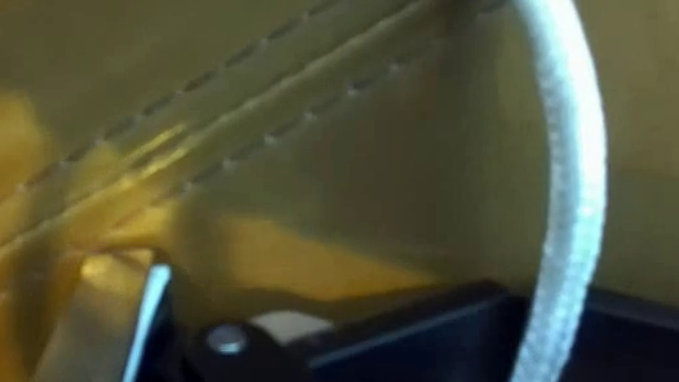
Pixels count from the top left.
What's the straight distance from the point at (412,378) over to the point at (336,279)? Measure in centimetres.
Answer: around 2.0 cm
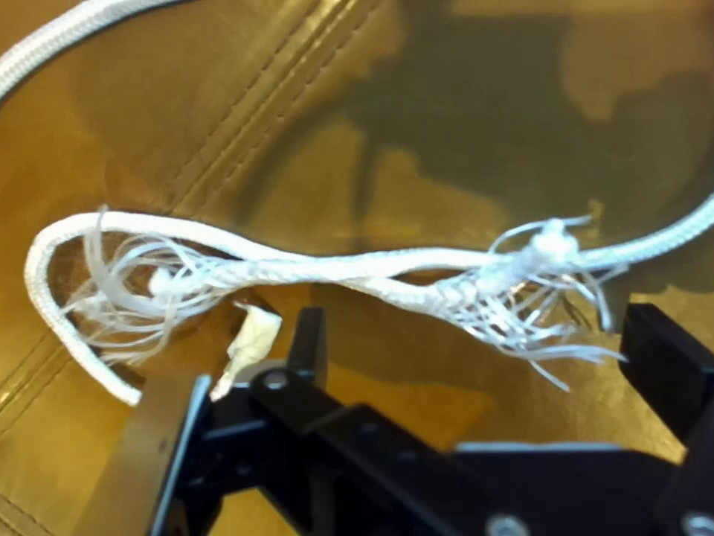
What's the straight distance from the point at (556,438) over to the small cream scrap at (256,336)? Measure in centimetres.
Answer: around 11.4 cm
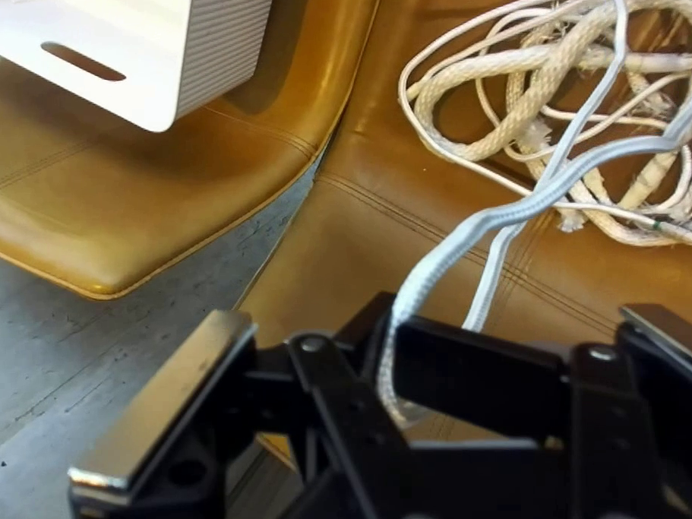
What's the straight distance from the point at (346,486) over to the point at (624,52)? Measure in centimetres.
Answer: around 45.3 cm
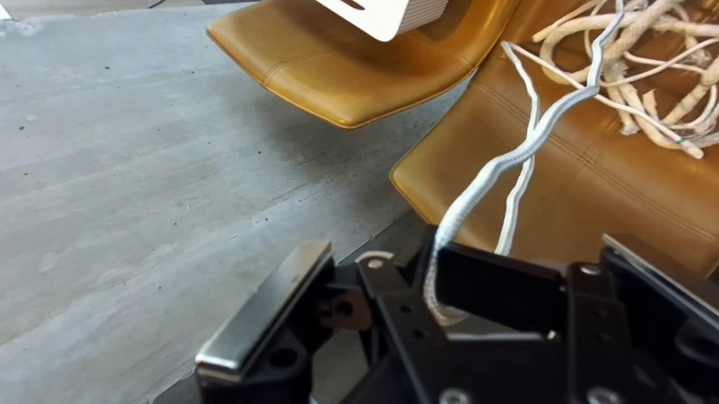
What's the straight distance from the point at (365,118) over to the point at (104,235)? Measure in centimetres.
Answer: around 39.0 cm
